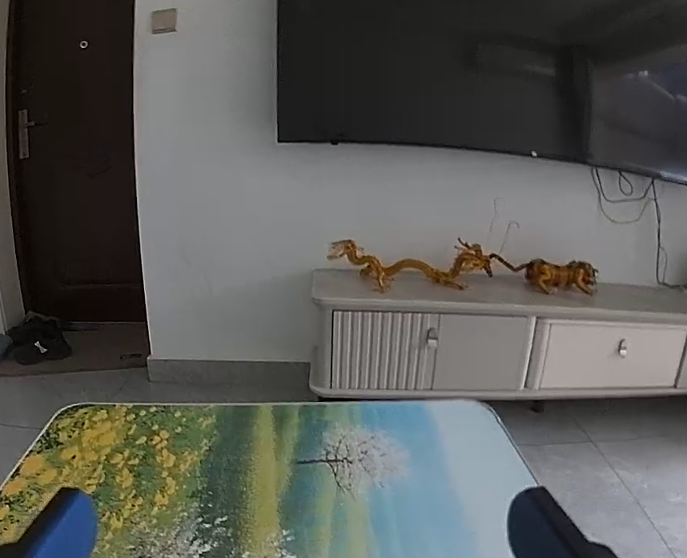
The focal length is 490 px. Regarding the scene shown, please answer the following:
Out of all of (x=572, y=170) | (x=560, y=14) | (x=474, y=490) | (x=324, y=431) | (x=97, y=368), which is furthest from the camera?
(x=97, y=368)

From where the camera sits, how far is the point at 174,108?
4.764ft

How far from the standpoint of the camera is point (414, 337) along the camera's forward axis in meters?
1.33

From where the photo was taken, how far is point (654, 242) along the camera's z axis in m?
1.58

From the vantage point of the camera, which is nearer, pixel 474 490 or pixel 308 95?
pixel 474 490

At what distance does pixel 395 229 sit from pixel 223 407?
1.03 meters

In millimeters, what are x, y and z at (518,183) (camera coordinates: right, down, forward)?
(568, -320, 1515)

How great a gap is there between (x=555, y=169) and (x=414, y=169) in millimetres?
490

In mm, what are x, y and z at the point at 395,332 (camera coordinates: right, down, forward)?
(142, 143, 1320)

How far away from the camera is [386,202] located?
150.6 cm

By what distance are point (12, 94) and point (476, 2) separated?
84.57 inches

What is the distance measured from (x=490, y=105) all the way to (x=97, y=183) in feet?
5.71

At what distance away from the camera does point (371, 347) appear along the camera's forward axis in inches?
52.40

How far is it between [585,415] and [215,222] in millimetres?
1401

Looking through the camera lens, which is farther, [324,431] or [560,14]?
[560,14]

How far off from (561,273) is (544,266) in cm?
6.7

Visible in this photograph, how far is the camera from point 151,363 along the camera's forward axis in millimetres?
1663

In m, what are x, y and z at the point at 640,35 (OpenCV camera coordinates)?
(1.037, -0.879, 1.332)

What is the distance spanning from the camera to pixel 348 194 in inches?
59.18

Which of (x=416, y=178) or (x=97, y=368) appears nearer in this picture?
(x=416, y=178)

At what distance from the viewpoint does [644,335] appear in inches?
53.25

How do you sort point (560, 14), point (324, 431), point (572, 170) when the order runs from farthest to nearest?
point (572, 170)
point (560, 14)
point (324, 431)

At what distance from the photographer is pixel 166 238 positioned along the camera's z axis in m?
1.55
